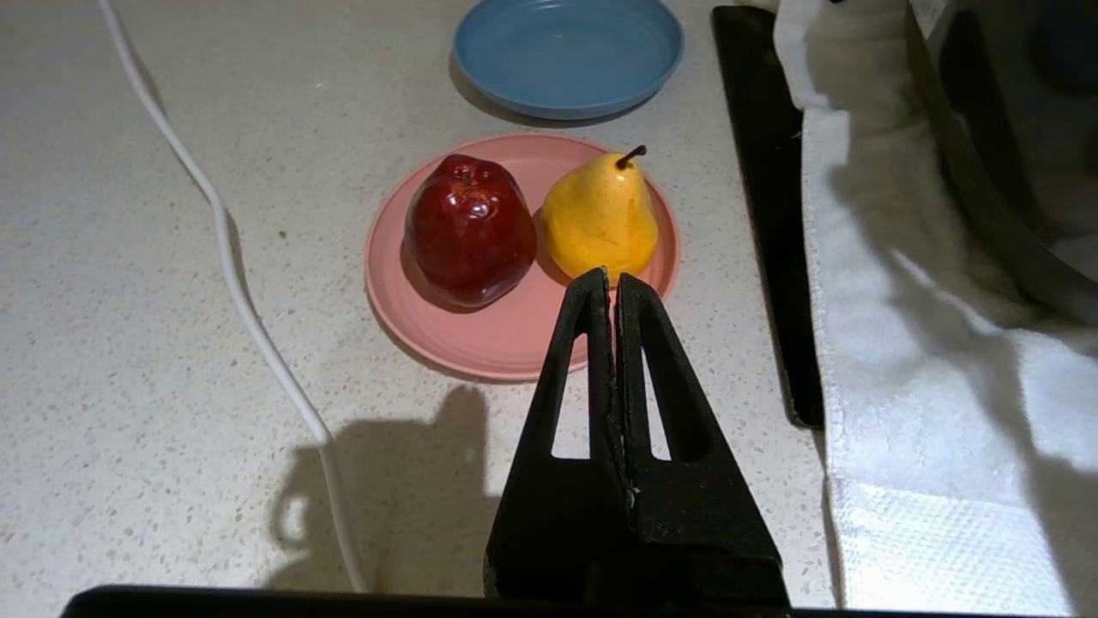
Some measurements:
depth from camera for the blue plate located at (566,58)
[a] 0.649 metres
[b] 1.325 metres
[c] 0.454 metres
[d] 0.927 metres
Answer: [c] 0.454 metres
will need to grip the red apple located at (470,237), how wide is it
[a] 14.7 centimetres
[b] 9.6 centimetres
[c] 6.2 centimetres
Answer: [c] 6.2 centimetres
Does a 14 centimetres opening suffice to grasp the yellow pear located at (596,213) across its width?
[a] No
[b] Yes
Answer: [b] Yes
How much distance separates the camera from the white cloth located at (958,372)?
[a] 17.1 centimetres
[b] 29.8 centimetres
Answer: [b] 29.8 centimetres
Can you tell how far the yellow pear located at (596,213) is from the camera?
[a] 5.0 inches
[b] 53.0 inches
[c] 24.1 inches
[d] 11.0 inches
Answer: [d] 11.0 inches
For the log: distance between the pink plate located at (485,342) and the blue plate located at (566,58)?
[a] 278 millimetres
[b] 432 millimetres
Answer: [a] 278 millimetres
